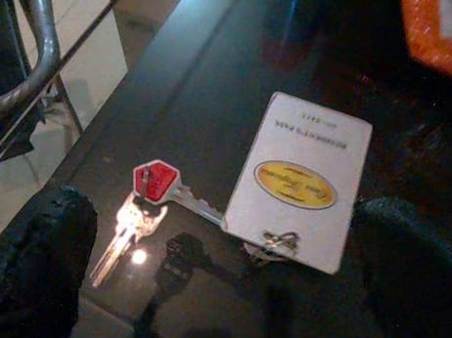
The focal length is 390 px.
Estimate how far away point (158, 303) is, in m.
0.165
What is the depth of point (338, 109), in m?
0.201
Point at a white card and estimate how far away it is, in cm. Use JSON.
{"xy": [296, 186], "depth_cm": 17.5}
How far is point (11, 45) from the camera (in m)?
0.456
